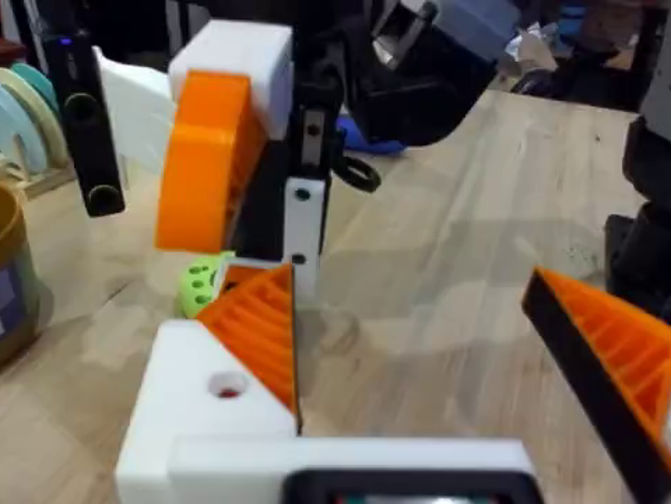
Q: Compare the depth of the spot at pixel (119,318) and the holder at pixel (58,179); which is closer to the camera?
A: The spot at pixel (119,318)
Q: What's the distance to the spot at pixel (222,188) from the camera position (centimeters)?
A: Approximately 15.2 cm
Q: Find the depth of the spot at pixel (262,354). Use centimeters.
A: Approximately 16.5 cm
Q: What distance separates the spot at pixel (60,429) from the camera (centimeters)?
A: Approximately 31.2 cm
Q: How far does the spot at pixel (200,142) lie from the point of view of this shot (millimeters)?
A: Approximately 152 mm
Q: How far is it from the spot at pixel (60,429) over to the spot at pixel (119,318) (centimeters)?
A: Approximately 10.4 cm
